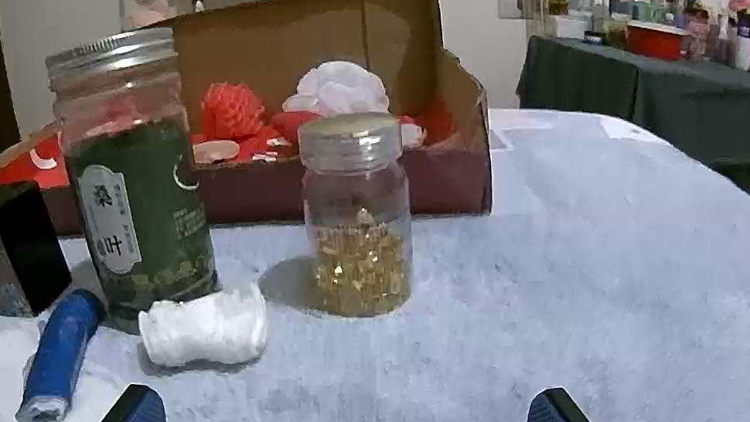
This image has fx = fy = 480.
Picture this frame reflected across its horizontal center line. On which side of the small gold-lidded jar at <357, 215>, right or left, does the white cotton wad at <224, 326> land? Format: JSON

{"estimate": "left"}

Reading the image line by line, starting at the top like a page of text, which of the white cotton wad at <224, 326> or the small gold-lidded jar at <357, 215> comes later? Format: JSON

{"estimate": "the white cotton wad"}

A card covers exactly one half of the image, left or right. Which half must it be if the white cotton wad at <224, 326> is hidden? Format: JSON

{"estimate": "left"}

